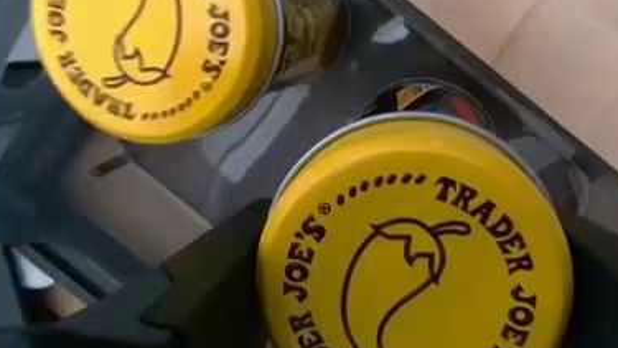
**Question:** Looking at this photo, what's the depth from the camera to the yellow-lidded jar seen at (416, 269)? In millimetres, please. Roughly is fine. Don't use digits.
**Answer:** seventy-six millimetres

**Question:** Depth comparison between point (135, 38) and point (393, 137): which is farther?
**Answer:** point (135, 38)

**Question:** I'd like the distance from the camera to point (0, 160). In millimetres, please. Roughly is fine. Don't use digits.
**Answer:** one hundred ninety-six millimetres

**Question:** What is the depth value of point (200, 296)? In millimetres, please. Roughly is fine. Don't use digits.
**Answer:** sixty-seven millimetres

